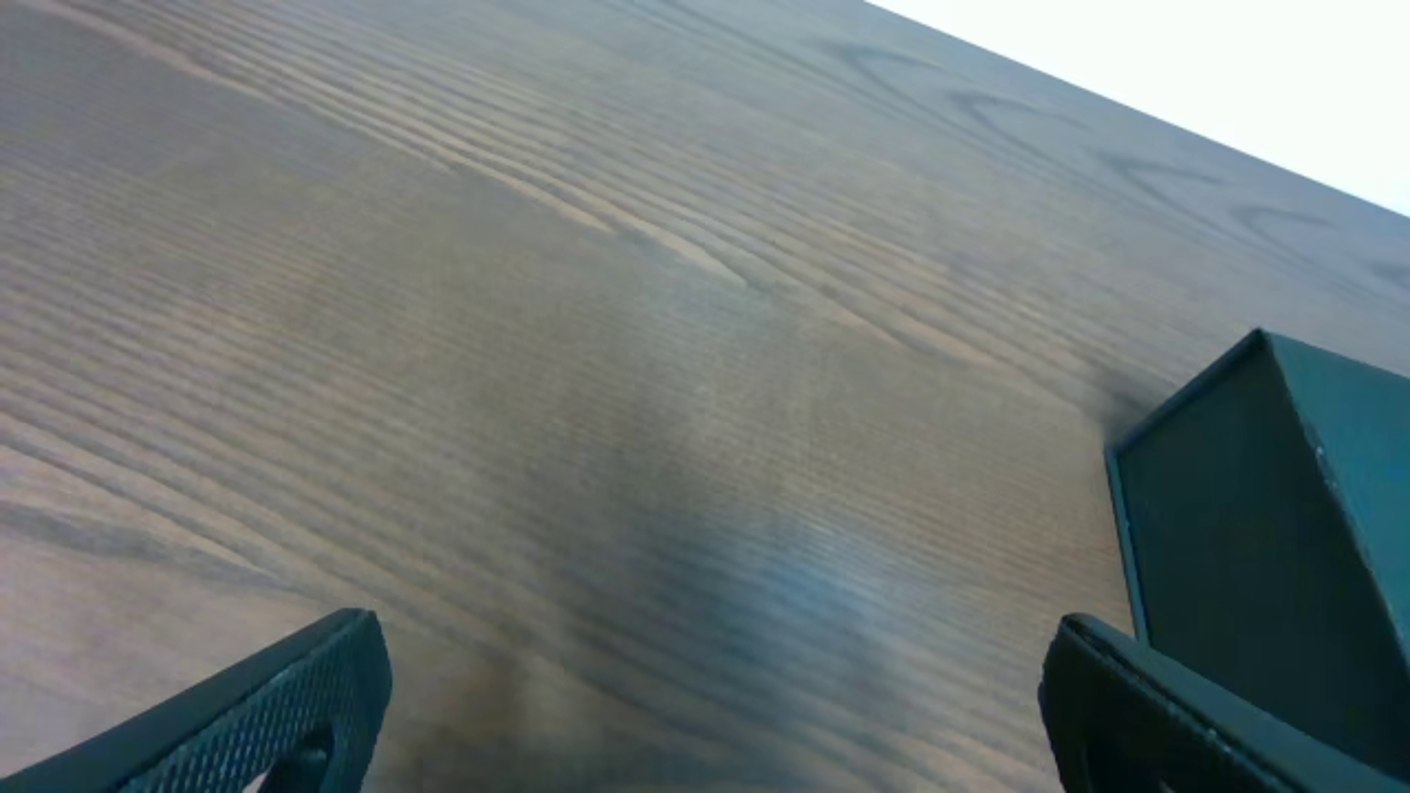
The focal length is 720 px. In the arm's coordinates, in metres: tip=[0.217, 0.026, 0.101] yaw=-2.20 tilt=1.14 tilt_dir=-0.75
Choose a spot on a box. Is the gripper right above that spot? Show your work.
Box: at (1261, 470)
Spot straight below the gripper: below the picture
Gap right in the picture ~ 0.194 m
Gap up in the picture ~ 0.089 m
Picture right, in the arm's axes = (cos(yaw), sin(yaw)) = (cos(-2.20), sin(-2.20)) = (-0.589, -0.808)
Picture up, in the arm's axes = (-sin(yaw), cos(yaw)) = (0.808, -0.589)
Move = gap right * picture right + gap up * picture up = 0.194 * (-0.589, -0.808) + 0.089 * (0.808, -0.589) = (-0.042, -0.209) m
New position = tip + move = (0.217, 0.026) + (-0.042, -0.209) = (0.175, -0.183) m
Length of the move = sqrt((-0.042)**2 + (-0.209)**2) = 0.213 m
Lined up (within 0.02 m)? 0.213 >= 0.02, so no
